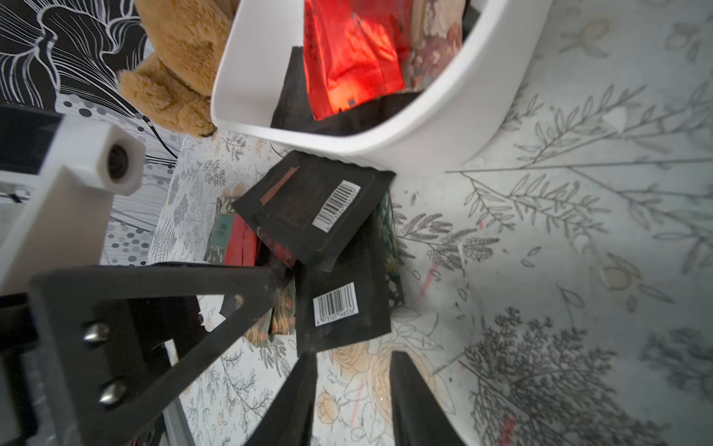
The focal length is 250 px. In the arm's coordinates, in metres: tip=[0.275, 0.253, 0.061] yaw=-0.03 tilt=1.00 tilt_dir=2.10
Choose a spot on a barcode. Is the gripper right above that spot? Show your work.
Barcode: pixel (335, 305)
Where the gripper would land: (411, 353)
Error right in the picture ≈ -0.039 m
Error up in the picture ≈ 0.022 m
Picture right, in the arm's axes = (cos(yaw), sin(yaw)) = (cos(-0.03), sin(-0.03)) = (1.000, -0.030)
Picture up, in the arm's axes = (-sin(yaw), cos(yaw)) = (0.030, 1.000)
Move = error right × picture right + error up × picture up = -0.039 × (1.000, -0.030) + 0.022 × (0.030, 1.000) = (-0.038, 0.023) m
Target = tip + move = (0.275, 0.253) + (-0.038, 0.023) = (0.237, 0.276) m
Length of the move = √((-0.038)² + 0.023²) = 0.044 m
Lined up (within 0.02 m)? 0.044 ≥ 0.02, so no
